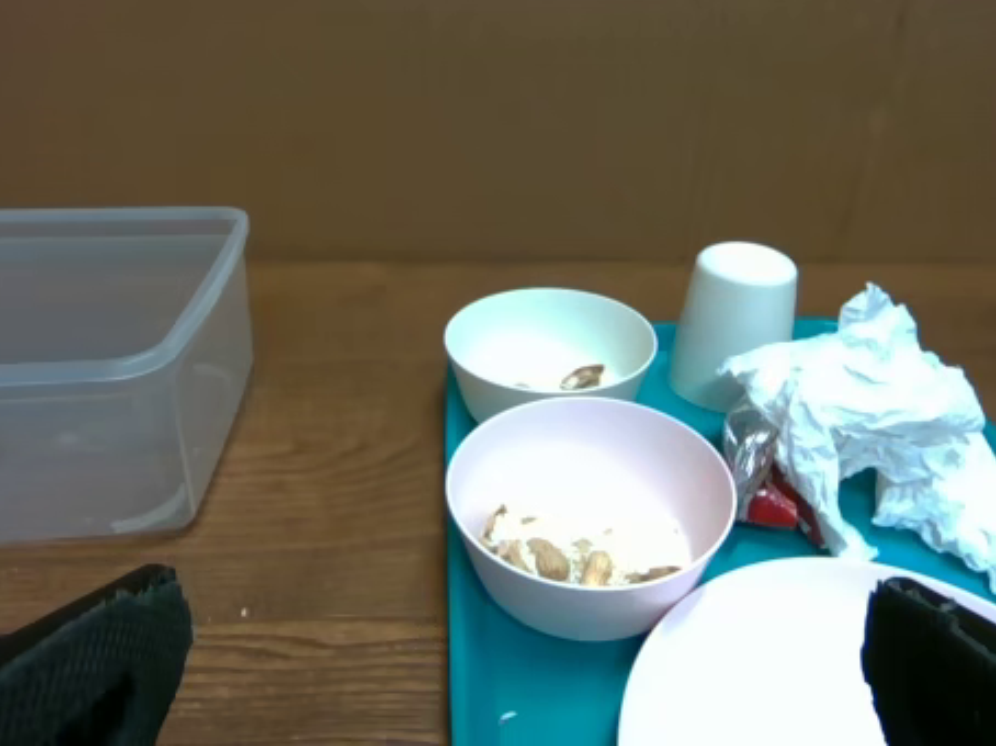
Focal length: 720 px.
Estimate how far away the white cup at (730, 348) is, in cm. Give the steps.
Real size ≈ 9.9 cm
Opposite edges: (714, 410), (757, 244)
Size in the image = sqrt((757 - 714)^2 + (410 - 244)^2) = 171 px
Distance from the camera = focal length * real size / size in the image = 720 * 9.9 / 171 = 41.7 cm
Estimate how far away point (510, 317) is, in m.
0.447
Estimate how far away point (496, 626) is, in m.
0.284
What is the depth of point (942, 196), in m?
0.619
